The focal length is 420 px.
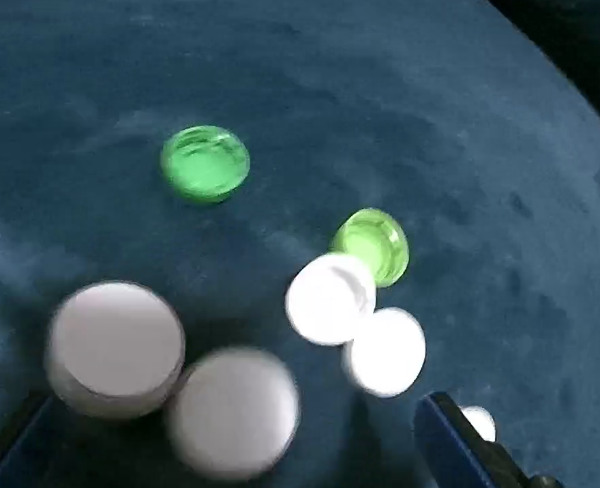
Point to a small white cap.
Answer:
(478, 422)

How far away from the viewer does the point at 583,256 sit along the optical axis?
270 millimetres

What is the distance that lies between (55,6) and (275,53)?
0.127 m

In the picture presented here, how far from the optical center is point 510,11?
0.357m

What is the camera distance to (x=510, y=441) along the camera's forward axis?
182 mm

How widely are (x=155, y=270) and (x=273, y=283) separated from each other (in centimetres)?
4.5

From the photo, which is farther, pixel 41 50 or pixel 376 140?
pixel 376 140

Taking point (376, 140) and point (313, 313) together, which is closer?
point (313, 313)

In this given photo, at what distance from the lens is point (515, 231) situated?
0.241 metres

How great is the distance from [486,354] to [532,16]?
14.18 inches

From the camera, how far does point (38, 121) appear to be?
150mm

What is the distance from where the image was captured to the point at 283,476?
0.137 meters

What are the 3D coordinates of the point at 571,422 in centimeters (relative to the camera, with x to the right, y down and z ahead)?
(17.6, 10.3, 20.7)

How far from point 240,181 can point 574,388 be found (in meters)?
0.238

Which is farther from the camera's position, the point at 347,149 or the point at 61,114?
the point at 347,149

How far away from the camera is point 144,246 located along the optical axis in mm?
148

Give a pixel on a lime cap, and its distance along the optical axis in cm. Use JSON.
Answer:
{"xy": [373, 245], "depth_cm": 17.5}

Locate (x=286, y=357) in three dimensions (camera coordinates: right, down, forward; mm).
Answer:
(-4, 42, 153)

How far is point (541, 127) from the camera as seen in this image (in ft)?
1.015

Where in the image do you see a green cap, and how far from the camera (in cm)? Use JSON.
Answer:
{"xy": [206, 164], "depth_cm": 16.2}
